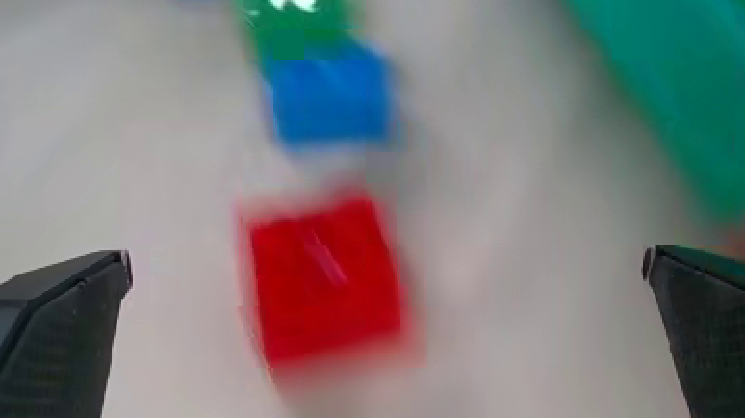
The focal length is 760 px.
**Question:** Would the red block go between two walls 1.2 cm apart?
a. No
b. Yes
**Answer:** a.

